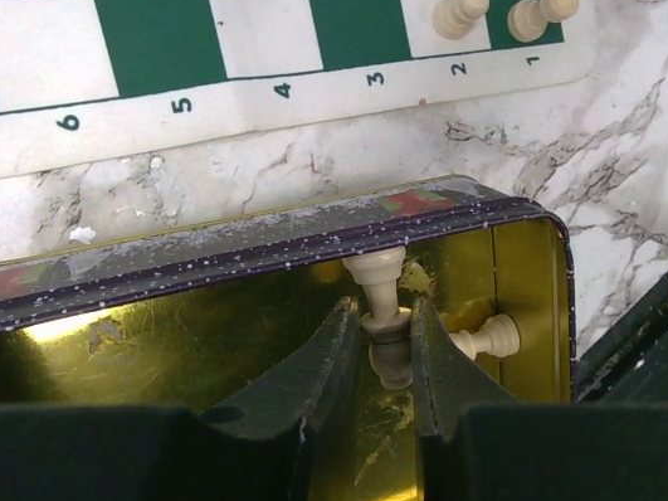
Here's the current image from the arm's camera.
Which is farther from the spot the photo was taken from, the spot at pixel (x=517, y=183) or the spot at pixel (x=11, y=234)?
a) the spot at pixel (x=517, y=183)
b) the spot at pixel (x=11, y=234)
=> a)
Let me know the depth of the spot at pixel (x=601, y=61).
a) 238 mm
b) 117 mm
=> a)
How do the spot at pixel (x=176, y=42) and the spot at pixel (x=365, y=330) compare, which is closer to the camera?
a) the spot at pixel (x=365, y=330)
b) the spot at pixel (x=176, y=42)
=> a)
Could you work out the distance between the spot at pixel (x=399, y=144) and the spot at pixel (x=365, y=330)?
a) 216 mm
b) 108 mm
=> b)
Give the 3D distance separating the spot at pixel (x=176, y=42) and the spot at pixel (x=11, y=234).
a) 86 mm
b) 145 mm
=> a)
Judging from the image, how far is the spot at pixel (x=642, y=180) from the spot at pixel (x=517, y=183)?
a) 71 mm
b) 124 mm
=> a)
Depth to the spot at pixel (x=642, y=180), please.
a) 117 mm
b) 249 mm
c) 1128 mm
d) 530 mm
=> b)
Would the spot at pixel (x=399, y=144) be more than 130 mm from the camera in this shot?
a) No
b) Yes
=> b)
